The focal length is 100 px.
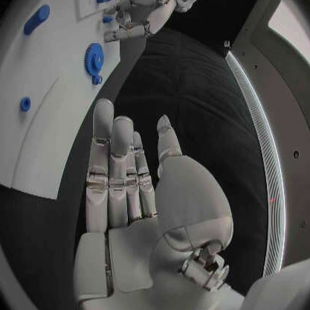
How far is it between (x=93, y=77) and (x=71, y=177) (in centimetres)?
19.7

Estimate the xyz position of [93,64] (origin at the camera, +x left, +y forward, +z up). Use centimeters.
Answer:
(13.3, 15.7, 15.4)

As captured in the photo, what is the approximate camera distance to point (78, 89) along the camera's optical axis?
0.152m

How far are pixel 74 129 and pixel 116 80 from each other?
24.2cm

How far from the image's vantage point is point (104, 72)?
224 millimetres

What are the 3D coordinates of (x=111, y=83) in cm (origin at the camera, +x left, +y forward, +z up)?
(15.4, 30.2, 20.2)

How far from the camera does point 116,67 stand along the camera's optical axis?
0.292 m

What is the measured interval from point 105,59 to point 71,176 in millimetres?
256

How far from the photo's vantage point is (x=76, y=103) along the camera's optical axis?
0.158 metres

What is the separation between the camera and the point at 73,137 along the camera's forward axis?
0.569ft

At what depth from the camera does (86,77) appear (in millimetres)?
163

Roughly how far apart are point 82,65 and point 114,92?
0.695 feet

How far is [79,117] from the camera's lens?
0.183 m

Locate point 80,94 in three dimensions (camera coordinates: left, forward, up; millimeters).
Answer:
(158, 164, 103)

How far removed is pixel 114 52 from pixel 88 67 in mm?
137

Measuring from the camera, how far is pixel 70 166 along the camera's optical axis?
186 mm

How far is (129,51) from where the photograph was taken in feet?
1.139
